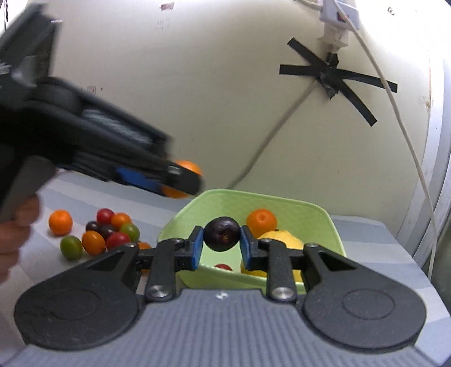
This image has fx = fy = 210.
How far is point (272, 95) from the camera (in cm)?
33.0
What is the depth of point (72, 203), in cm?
33.3
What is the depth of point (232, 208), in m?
0.305
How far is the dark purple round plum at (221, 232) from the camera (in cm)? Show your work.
True size ≈ 2.3 cm
Edges: (221, 216), (221, 251)
Size in pixels = 251 - 216 = 35 px
Depth = focal length × true size / size in pixels = 210 × 2.3 / 35 = 13.8 cm
